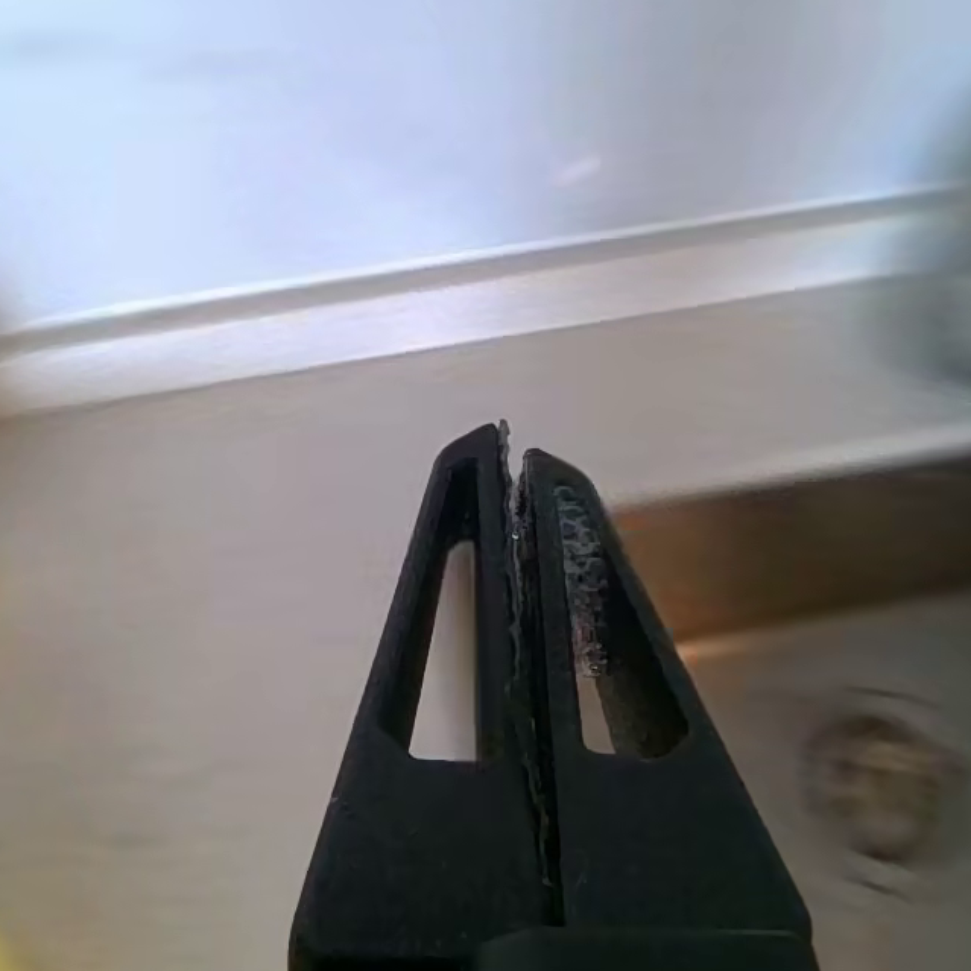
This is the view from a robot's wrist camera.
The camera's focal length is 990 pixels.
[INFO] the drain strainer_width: 8.3 centimeters.
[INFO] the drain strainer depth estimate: 58.1 centimeters.
